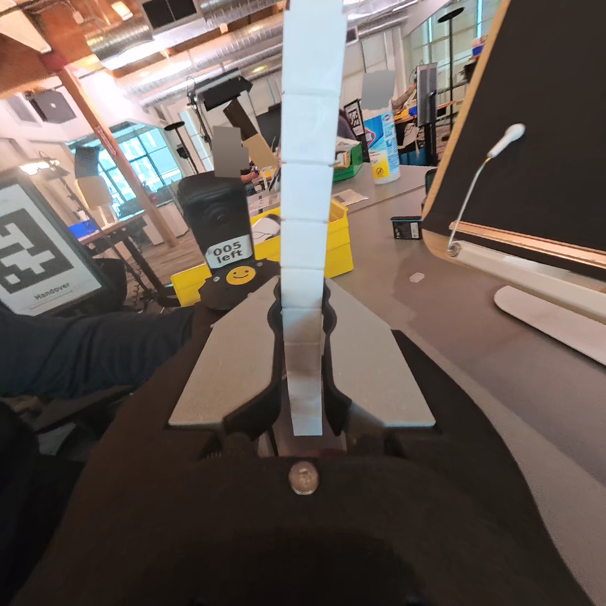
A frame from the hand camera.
[request] The point at (397, 195) and the point at (41, 25): how much farther off is the second one? (in mm)
[reply] 2674 millimetres
[request] Given the point at (39, 205) and the point at (239, 82), return the one farther from the camera.
[reply] the point at (239, 82)
[request] In terms of depth, which comes first from the camera: the point at (527, 466) or the point at (6, 132)?
[reply] the point at (527, 466)
